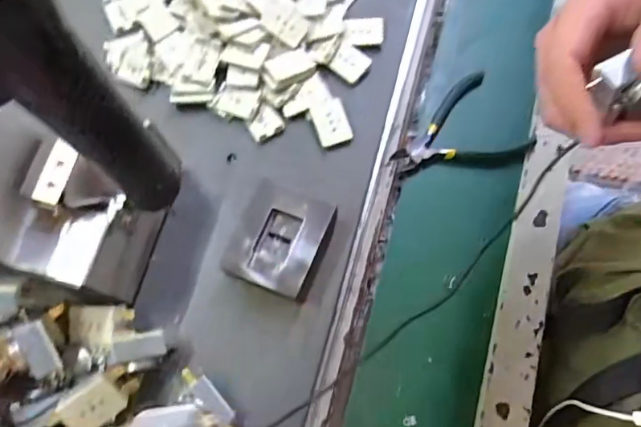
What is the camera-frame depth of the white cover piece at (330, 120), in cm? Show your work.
Edge pixels: (321, 100), (339, 146)
Real span parallel to the image plane ≈ 4.2 cm
Span in pixels = sqrt((339 - 321)^2 + (146 - 100)^2) = 49 px
Focal length ≈ 500 px
Distance from the camera = focal length * real span / span in pixels = 500 * 4.2 / 49 = 42.9 cm
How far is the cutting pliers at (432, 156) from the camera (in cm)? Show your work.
Edge pixels: (390, 160), (534, 139)
Real span parallel to the image plane ≈ 13.3 cm
Span in pixels = sqrt((534 - 390)^2 + (160 - 139)^2) = 146 px
Distance from the camera = focal length * real span / span in pixels = 500 * 13.3 / 146 = 45.5 cm
